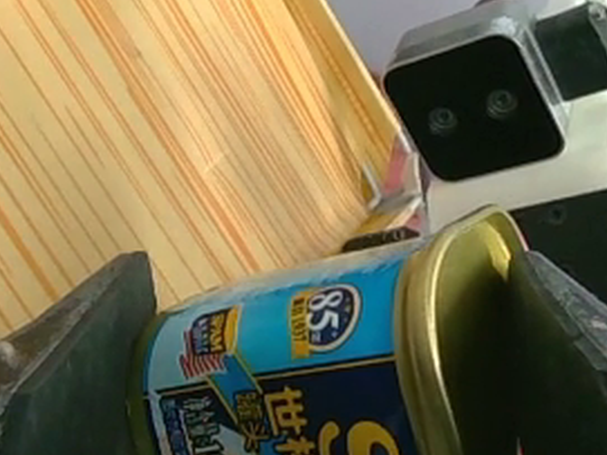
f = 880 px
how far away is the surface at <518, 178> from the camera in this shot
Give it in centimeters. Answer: 22.8 centimeters.
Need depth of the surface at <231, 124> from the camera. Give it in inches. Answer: 13.3 inches.
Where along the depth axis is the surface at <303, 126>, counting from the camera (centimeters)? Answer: 38.3 centimeters.
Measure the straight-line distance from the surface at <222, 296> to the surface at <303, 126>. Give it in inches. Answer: 10.2 inches.
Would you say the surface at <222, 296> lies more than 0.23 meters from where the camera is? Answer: No.
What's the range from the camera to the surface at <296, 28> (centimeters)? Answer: 40.3 centimeters.
